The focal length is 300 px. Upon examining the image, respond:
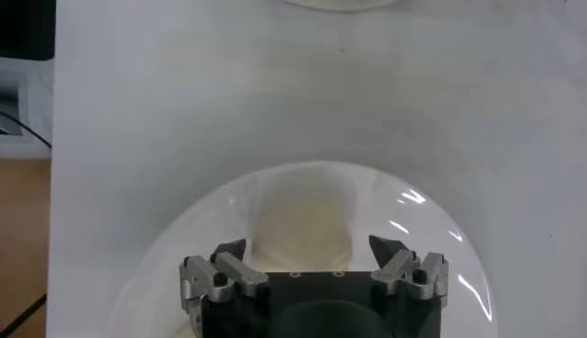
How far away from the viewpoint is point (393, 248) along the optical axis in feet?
0.649

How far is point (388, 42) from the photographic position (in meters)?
0.263

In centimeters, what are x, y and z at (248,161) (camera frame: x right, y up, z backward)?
(-3.9, 1.1, -24.7)

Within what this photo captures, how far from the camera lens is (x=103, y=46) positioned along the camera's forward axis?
226 mm

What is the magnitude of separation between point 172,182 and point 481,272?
269 mm

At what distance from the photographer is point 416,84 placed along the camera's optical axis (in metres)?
0.269

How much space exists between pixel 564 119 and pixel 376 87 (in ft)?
0.646

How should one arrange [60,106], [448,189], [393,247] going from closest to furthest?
[393,247] → [60,106] → [448,189]

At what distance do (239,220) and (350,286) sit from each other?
4.17 inches

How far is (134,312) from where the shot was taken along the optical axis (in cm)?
21.3

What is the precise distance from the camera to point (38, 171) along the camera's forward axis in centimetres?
89.0

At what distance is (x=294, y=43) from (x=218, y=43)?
0.062m

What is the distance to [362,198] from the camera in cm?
24.5

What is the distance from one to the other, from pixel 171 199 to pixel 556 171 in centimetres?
36.0

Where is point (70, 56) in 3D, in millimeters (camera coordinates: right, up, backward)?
(-169, 88, -223)

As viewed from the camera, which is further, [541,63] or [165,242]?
[541,63]

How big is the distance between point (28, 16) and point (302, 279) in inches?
32.50

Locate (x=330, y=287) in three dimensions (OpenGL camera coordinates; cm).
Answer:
(1.8, -5.8, -15.5)

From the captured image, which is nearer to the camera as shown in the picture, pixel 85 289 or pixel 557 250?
pixel 85 289

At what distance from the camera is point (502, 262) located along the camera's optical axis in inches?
11.28

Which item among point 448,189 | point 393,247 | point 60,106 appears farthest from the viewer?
point 448,189

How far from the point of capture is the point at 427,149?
0.272 metres

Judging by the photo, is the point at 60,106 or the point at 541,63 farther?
the point at 541,63
